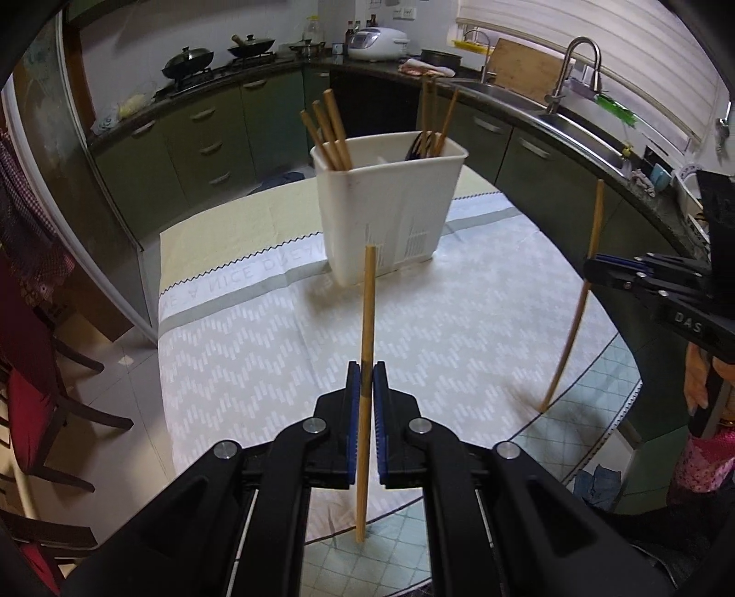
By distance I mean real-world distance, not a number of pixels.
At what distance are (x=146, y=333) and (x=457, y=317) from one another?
1215 mm

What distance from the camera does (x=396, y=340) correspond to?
302mm

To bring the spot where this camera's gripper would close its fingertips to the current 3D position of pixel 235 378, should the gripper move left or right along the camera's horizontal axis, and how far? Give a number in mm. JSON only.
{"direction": "left", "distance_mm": 137}

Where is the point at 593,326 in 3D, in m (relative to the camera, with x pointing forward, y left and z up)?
(0.318, -0.339, -0.036)

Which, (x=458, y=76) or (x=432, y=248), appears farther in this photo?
(x=458, y=76)

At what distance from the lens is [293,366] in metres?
0.281

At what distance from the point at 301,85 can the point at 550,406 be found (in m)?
1.882

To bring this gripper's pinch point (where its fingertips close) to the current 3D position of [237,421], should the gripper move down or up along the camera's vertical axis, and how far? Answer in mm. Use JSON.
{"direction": "down", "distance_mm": 85}

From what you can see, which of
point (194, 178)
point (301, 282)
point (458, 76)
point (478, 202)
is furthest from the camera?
point (194, 178)

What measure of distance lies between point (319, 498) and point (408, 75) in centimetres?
129.6

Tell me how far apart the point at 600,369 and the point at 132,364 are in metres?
1.584

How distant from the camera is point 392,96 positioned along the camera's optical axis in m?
0.969

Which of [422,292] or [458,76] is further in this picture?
[458,76]

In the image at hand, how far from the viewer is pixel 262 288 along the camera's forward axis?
0.337 metres

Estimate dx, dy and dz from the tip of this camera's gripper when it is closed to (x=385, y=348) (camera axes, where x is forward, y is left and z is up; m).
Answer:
(0.167, -0.022, -0.014)

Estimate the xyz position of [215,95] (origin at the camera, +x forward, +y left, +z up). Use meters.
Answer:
(1.045, 0.794, 1.097)

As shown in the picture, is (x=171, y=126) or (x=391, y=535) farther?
(x=171, y=126)

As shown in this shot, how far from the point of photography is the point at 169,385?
25.7 cm

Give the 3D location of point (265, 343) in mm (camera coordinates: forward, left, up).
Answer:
(295, 109, -46)

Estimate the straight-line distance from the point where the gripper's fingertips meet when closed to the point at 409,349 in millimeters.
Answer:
174

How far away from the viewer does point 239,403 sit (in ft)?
0.836

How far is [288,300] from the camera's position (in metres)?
0.327

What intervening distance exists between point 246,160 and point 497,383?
179.4 cm

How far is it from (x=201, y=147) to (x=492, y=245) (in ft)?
5.218

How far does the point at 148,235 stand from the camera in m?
1.347

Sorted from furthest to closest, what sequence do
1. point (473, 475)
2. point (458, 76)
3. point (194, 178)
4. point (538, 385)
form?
point (194, 178), point (458, 76), point (538, 385), point (473, 475)

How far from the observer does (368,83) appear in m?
1.003
